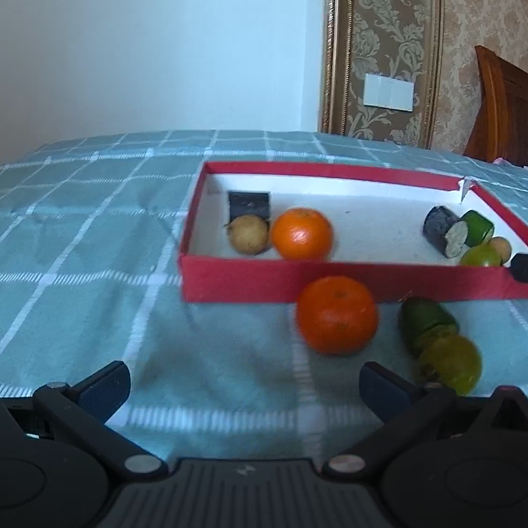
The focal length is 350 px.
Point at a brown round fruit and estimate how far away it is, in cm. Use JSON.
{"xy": [248, 231], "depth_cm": 23.8}
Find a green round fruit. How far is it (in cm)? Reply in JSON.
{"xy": [453, 362], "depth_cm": 13.9}
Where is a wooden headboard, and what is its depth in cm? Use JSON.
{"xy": [525, 124], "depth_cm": 89.0}
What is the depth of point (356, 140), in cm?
60.0
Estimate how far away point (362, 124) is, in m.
0.83
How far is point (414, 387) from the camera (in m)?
0.10
